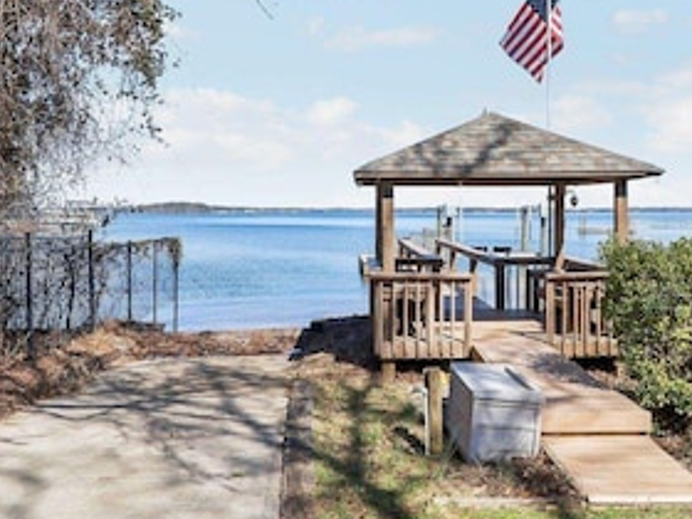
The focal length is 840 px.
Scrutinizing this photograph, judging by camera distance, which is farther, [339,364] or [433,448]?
[339,364]

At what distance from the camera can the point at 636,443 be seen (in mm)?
6397

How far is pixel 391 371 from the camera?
31.3ft

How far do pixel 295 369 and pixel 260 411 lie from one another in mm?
2266

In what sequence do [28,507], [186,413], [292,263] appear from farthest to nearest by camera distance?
[292,263]
[186,413]
[28,507]

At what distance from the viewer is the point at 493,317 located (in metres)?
11.9

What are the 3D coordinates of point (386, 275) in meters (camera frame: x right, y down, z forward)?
(0.47, 0.17, 9.29)

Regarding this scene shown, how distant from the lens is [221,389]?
9372mm

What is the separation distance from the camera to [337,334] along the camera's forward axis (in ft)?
40.8

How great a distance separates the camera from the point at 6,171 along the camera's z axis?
10029mm

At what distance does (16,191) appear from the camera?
33.2ft

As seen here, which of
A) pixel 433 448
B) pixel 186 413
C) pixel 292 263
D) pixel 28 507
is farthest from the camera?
pixel 292 263

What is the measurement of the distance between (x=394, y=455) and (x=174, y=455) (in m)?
1.68

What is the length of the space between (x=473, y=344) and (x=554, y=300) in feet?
3.69

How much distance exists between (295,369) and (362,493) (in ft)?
16.2

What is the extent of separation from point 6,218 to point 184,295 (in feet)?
64.9

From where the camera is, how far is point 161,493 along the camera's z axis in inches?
222

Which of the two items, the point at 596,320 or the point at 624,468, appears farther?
the point at 596,320

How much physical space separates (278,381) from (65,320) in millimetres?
4816

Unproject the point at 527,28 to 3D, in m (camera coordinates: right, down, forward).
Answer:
(2.77, -3.51, 12.40)

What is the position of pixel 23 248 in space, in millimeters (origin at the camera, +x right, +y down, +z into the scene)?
(-3834, -152, 10346)

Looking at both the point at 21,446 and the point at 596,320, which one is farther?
the point at 596,320

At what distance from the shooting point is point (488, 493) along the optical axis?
18.0ft
